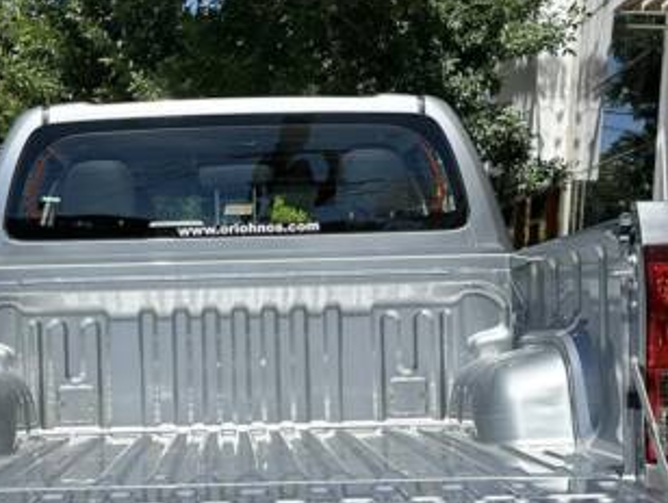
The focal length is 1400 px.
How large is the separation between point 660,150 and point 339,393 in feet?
30.9

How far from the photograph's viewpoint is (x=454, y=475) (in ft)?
10.7

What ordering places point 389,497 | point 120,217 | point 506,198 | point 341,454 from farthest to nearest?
point 506,198 > point 120,217 > point 341,454 > point 389,497

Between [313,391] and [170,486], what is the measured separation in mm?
1127

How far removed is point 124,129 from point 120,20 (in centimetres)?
1274

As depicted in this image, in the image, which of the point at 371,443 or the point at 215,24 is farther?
the point at 215,24

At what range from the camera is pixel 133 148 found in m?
4.90

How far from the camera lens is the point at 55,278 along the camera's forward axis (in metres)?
4.16

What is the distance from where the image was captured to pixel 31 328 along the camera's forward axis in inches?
164

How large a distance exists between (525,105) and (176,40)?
22.8ft

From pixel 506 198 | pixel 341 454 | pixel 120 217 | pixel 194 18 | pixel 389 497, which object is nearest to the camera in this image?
pixel 389 497

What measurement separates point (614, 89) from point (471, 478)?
13.6 m

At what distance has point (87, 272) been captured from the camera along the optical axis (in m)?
4.17

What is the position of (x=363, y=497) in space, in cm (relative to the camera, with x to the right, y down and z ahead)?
(6, 53, 298)

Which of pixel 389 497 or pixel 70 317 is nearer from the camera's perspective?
pixel 389 497

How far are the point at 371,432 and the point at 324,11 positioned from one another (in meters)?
11.1

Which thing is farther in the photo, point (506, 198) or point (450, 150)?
point (506, 198)

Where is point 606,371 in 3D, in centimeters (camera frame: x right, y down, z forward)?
(65, 29, 343)

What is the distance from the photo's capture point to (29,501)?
9.76ft

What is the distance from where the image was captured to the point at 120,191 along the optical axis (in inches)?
189

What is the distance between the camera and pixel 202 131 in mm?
4932

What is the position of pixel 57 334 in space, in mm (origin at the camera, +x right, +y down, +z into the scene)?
(-834, 251, 4166)

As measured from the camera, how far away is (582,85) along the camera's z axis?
1863cm
